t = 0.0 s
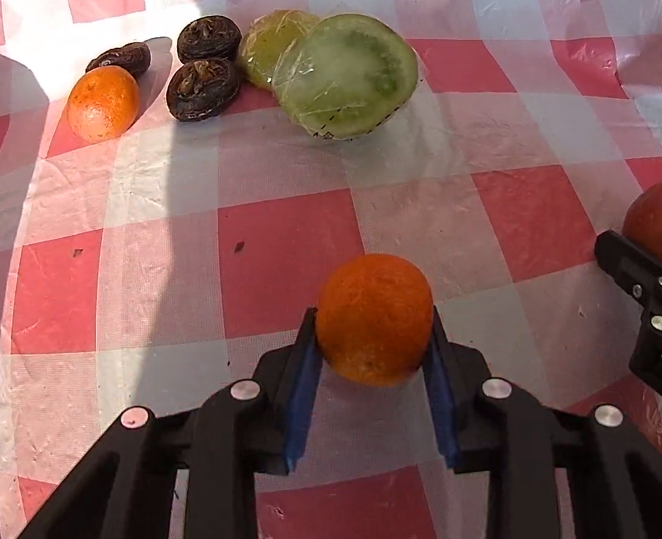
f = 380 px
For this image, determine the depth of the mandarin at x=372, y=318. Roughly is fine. About 10 centimeters
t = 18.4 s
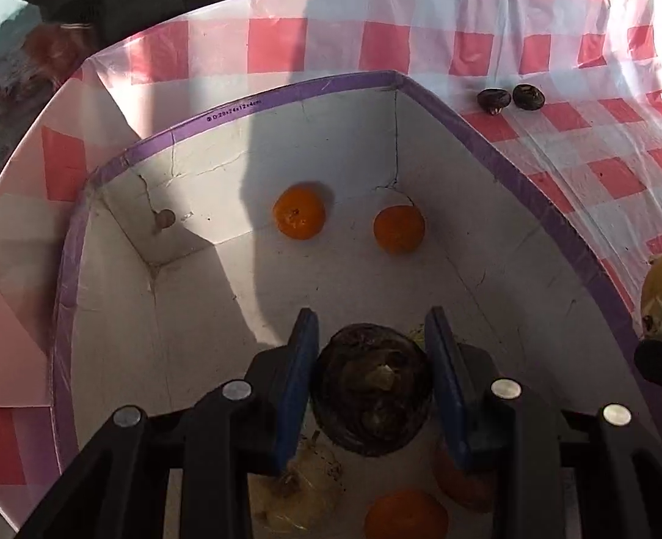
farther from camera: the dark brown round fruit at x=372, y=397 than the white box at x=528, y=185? No
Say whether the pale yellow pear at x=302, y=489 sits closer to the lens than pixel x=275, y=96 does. Yes
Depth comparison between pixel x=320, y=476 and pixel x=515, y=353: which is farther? Pixel x=515, y=353
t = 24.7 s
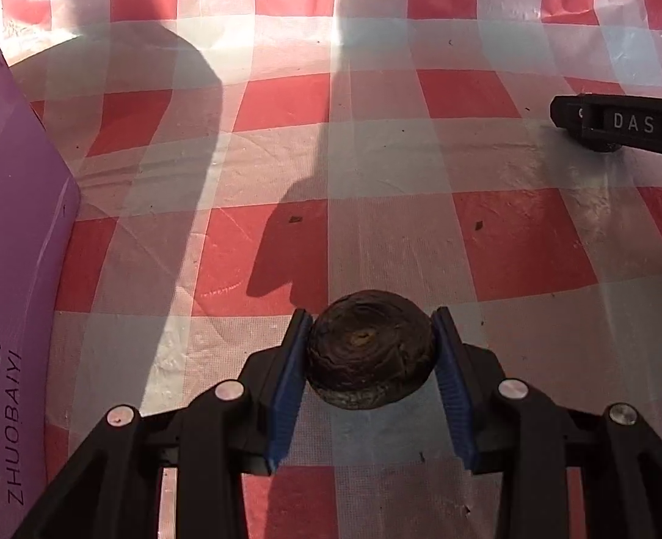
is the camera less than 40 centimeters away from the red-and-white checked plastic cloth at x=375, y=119 Yes
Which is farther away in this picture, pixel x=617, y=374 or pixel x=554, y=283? Pixel x=554, y=283
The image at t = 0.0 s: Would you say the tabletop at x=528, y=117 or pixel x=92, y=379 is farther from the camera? The tabletop at x=528, y=117
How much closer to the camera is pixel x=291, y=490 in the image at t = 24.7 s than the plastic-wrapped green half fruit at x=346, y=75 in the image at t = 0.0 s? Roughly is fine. 3 centimeters
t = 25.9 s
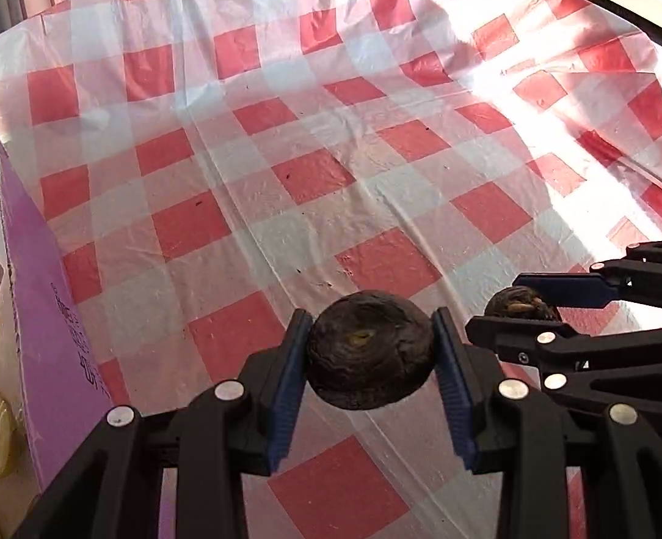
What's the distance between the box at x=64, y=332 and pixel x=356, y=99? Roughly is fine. About 36 centimeters
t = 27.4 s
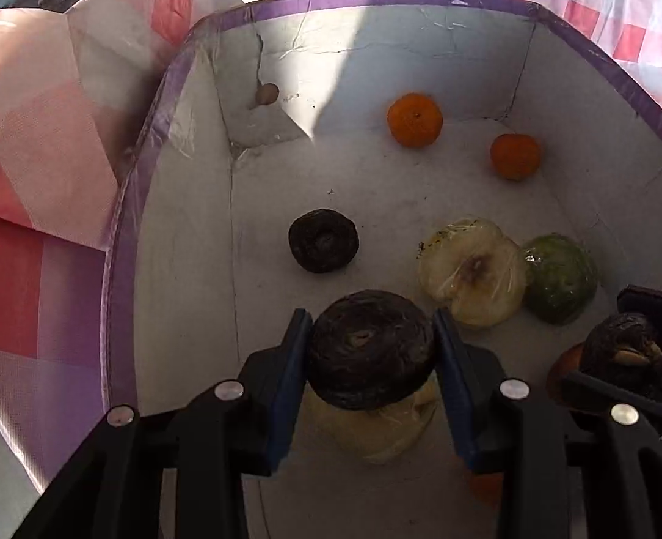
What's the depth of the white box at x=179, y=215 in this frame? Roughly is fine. About 16 centimeters
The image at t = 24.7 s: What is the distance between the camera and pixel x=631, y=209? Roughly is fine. About 15 centimeters
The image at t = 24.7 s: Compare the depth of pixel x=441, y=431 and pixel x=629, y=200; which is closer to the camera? Pixel x=441, y=431
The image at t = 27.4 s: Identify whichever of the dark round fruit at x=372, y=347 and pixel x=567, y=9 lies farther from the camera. Pixel x=567, y=9
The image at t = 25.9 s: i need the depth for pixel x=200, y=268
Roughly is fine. About 26 centimeters
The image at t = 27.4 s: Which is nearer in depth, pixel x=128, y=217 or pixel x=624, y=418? Pixel x=624, y=418
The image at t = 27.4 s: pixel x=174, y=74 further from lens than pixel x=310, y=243 No
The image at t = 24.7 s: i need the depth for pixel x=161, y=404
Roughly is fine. About 13 centimeters
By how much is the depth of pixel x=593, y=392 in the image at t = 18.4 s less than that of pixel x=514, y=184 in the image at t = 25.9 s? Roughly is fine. 17 centimeters
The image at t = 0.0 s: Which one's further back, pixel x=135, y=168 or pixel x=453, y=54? Pixel x=453, y=54
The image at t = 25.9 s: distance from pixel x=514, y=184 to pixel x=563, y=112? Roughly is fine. About 16 centimeters
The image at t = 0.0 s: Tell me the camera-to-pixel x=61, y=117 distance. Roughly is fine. About 18 centimeters
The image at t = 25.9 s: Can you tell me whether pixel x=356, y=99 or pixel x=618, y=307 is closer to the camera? Pixel x=618, y=307
